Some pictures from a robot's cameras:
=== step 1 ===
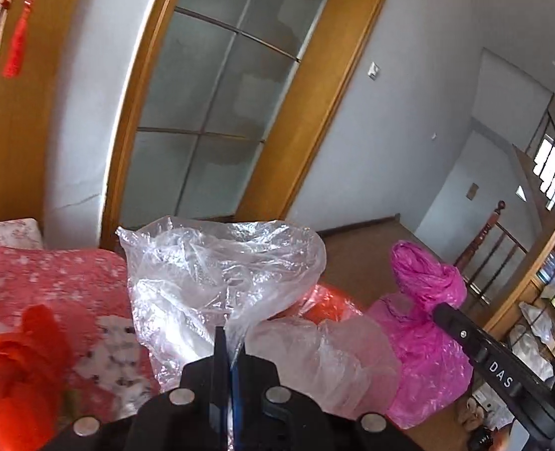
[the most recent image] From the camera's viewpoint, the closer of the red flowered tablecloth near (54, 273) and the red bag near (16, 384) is the red bag.
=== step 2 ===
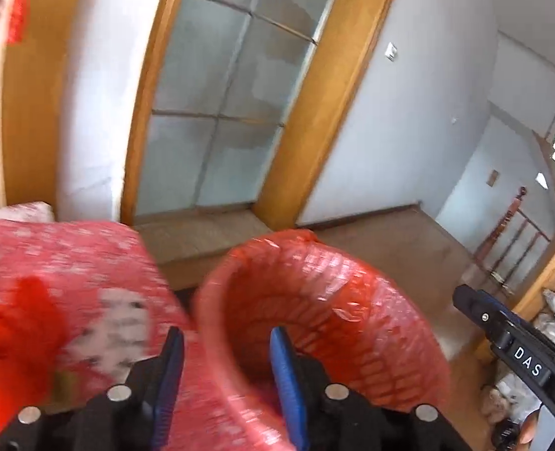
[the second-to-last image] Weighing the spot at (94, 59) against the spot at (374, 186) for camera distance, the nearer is the spot at (94, 59).
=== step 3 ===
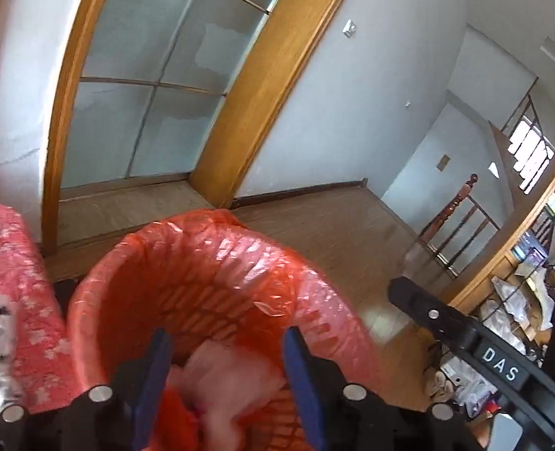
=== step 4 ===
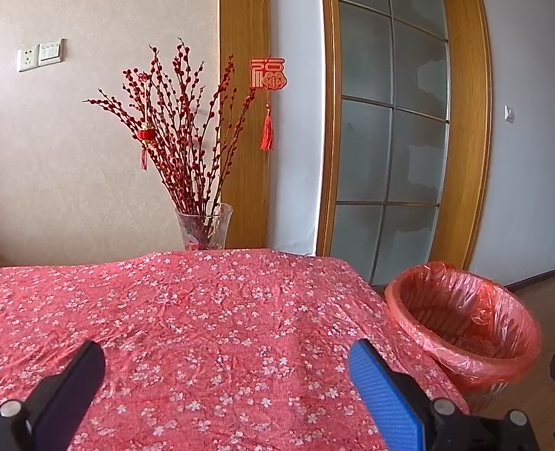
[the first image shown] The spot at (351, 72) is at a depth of one hundred thirty-four centimetres.
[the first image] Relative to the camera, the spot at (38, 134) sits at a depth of fifty-six centimetres.
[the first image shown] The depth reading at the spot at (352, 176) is two hundred ten centimetres.
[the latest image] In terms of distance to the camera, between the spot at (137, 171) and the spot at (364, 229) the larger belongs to the spot at (364, 229).
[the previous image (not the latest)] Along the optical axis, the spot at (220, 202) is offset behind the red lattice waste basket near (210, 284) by one hundred thirty centimetres.
